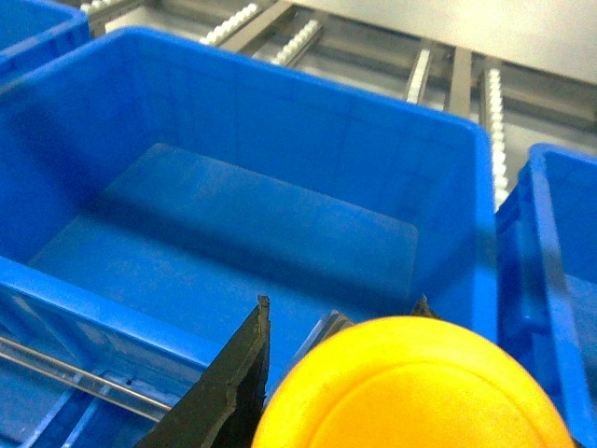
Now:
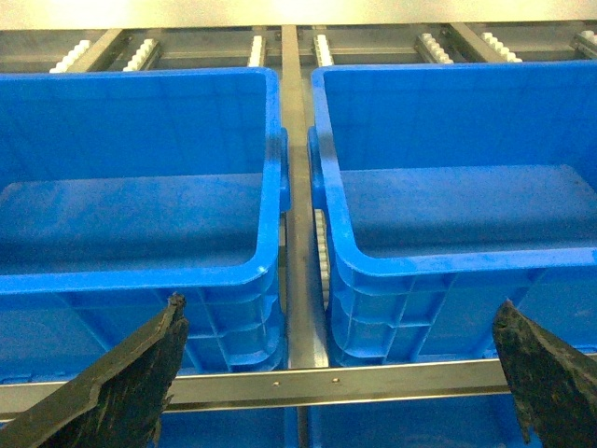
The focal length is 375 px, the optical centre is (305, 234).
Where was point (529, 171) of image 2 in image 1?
out of view
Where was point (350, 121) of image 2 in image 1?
hidden
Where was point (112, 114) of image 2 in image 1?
[285, 114]
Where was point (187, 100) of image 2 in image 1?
[372, 127]
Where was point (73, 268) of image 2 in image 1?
[193, 260]
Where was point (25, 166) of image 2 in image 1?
[177, 132]
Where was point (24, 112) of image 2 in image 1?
[201, 84]
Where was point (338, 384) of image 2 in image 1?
out of view
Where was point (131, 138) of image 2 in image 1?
[291, 142]
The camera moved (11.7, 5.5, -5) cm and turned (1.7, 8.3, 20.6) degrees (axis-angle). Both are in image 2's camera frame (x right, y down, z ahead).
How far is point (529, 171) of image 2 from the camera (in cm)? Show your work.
In image 1: out of view, so can't triangulate
Estimated depth ~ 56.7 cm
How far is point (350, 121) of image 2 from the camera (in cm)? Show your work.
In image 1: hidden, so can't triangulate
Estimated depth ~ 49.9 cm
